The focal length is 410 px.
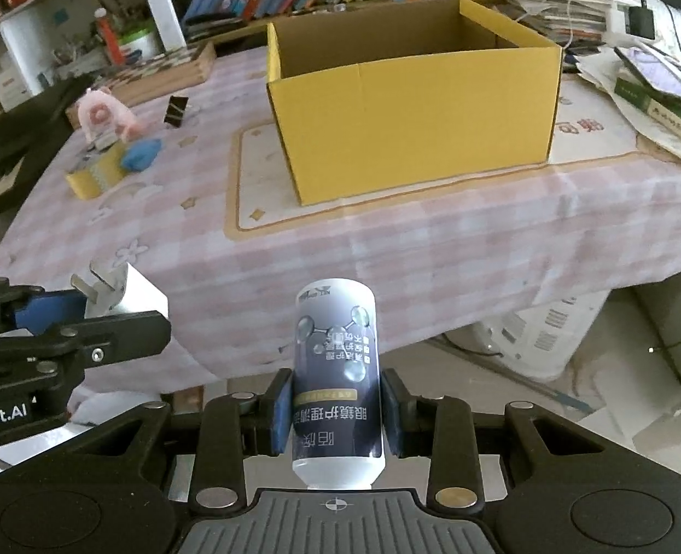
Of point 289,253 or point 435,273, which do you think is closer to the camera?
point 289,253

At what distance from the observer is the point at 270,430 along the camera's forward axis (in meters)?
0.09

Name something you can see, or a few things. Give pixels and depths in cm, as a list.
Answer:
- adapter (117, 287): 15.1 cm
- open yellow cardboard box (413, 120): 29.9 cm
- dark-labelled bottle (336, 361): 12.7 cm
- pink checked tablecloth (391, 241): 33.2 cm

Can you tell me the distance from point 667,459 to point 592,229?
2.789ft

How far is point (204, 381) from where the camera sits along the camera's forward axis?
0.47 meters

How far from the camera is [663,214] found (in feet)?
1.13

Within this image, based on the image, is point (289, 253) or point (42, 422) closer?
point (42, 422)

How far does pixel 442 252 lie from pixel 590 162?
185mm

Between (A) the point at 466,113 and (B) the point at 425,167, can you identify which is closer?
(A) the point at 466,113

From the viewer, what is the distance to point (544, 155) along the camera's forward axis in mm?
341

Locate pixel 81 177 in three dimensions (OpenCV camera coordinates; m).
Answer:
(-0.312, -0.120, 0.411)

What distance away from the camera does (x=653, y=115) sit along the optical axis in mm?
370

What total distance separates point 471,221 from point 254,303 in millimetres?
205

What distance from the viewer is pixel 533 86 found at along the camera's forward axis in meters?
0.28

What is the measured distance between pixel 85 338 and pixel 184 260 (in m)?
0.23

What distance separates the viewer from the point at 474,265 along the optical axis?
0.37 meters

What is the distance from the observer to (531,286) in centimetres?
40.6

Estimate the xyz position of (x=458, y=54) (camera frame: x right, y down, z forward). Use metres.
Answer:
(0.087, -0.163, 0.259)
